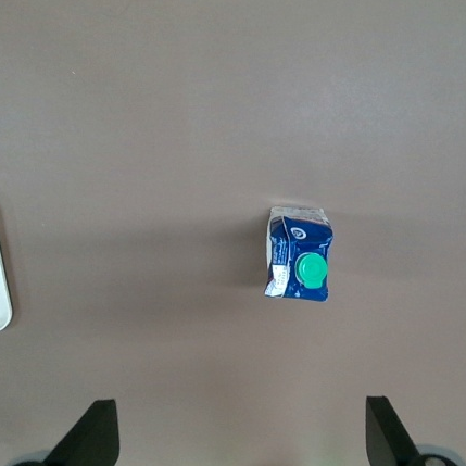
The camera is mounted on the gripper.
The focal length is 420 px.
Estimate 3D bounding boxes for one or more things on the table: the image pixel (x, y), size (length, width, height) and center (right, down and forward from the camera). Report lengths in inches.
blue milk carton: [299, 240]; [3.2, 2.6, 8.0]; [3.0, 0.4, 20.3] in

